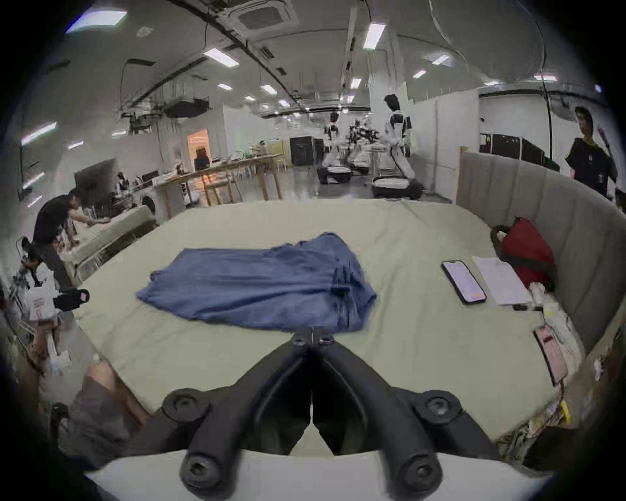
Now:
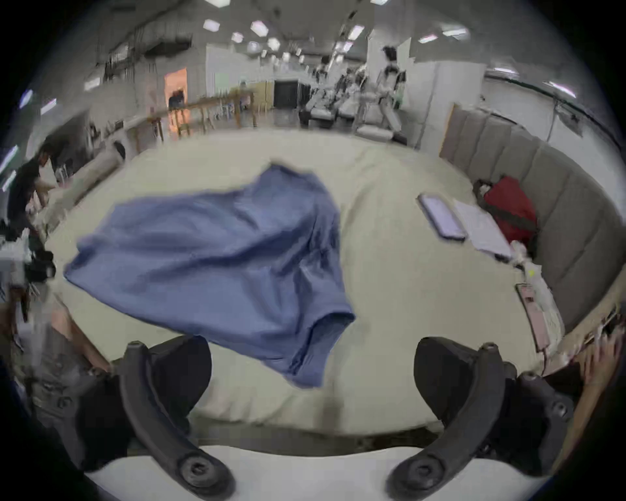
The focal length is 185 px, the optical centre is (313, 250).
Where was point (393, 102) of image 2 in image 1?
[403, 151]
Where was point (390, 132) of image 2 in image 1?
[406, 181]
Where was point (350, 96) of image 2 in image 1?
[362, 148]
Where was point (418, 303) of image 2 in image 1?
[445, 372]
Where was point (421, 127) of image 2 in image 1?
[433, 167]
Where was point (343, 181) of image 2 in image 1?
[374, 260]
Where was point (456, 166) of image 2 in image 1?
[472, 212]
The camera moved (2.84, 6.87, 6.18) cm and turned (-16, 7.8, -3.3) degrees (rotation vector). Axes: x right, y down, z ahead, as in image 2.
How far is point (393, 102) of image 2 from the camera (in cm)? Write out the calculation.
Same point in image 1: (403, 151)
Lens distortion: too large to triangulate
Depth by eye: about 171.8 cm
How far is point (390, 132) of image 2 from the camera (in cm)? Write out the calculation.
Same point in image 1: (406, 181)
Lens distortion: too large to triangulate
Depth by eye: about 194.0 cm
